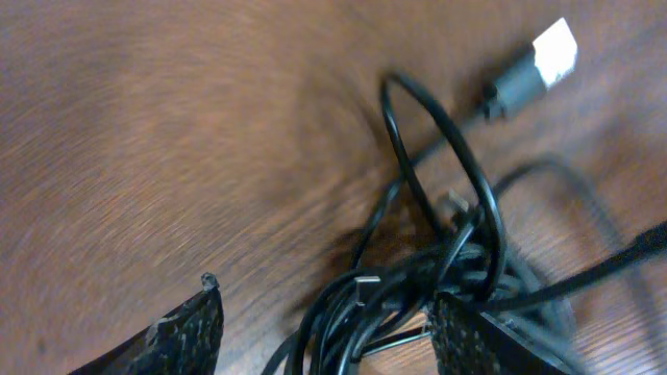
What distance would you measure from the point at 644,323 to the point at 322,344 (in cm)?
11.3

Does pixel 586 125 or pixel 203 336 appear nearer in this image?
pixel 203 336

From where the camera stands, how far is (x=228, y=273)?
12.9 cm

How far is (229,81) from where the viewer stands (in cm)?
12.6

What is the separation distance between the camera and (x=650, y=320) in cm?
11.8

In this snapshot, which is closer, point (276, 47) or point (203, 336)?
point (203, 336)

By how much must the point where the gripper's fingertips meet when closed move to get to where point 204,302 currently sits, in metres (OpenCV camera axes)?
(-0.030, -0.006, -0.014)

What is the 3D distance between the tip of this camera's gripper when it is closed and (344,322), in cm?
1.5

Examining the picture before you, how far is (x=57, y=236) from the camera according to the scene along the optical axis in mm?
134

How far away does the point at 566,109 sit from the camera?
0.383 feet

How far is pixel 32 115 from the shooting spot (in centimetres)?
13.3

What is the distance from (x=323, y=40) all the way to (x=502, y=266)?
9.7cm

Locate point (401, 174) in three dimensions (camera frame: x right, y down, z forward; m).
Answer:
(0.024, -0.005, 0.122)

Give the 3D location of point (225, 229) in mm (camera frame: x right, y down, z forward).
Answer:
(-41, 16, 129)

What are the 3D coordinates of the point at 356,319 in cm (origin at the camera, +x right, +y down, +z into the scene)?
(0.7, 4.1, 10.6)

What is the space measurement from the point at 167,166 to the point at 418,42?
104 millimetres

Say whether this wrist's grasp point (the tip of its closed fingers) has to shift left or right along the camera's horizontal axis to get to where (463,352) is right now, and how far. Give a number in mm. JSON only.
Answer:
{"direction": "right", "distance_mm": 31}

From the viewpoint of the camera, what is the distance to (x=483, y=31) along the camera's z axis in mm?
118

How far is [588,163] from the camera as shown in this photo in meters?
0.117

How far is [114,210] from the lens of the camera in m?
0.132

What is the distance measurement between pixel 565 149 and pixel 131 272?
0.168m

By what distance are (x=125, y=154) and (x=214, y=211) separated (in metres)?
0.042

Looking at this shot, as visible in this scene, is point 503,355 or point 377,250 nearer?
point 503,355

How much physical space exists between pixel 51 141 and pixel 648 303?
0.757 feet

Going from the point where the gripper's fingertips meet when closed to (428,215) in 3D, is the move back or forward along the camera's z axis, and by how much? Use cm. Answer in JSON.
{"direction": "forward", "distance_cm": 2.5}
